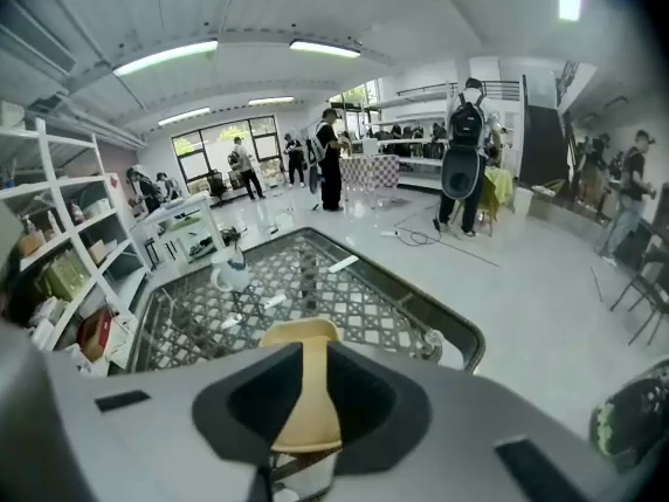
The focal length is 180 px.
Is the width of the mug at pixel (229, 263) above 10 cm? no
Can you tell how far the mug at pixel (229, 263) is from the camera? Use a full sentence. The mug at pixel (229, 263) has a depth from the camera of 36 cm.
